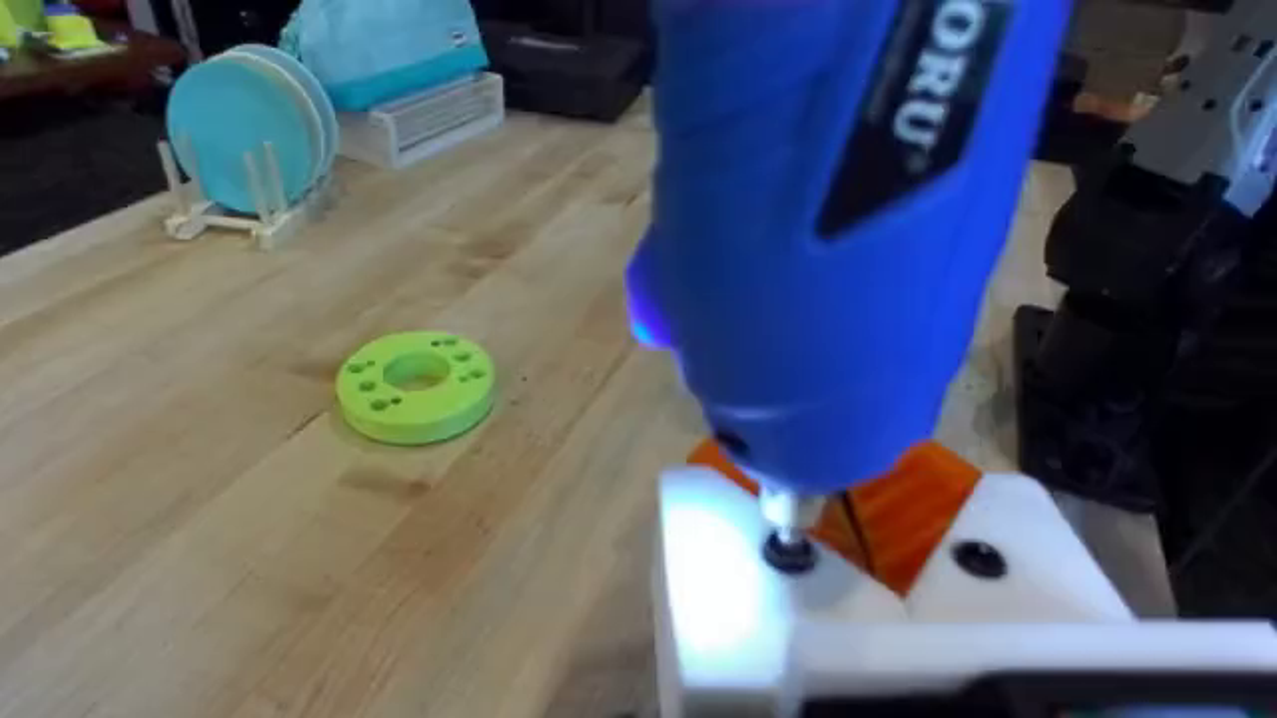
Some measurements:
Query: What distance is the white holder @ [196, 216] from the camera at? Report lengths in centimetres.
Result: 57.7 cm
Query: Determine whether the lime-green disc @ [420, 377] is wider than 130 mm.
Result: no
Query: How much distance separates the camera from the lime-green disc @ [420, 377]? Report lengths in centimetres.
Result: 44.2 cm
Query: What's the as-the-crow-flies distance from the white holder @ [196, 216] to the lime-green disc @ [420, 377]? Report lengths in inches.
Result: 11.2 in
